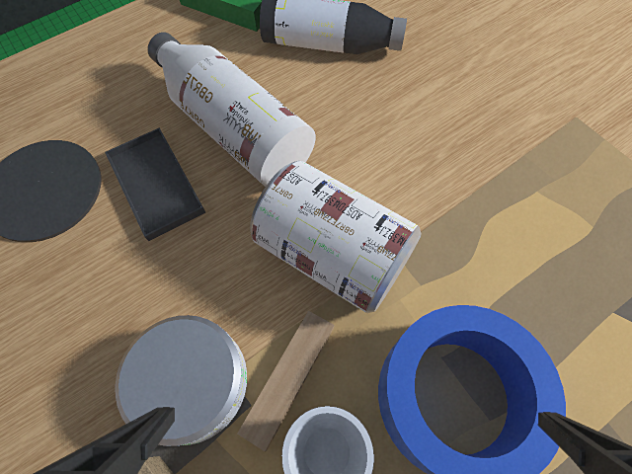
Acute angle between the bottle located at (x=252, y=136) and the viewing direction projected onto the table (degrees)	43
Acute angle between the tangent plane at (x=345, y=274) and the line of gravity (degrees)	37
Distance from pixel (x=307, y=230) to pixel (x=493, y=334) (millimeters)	141
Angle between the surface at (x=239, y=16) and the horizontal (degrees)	90
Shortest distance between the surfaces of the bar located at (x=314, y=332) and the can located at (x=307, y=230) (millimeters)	21
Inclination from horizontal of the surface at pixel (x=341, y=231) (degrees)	15
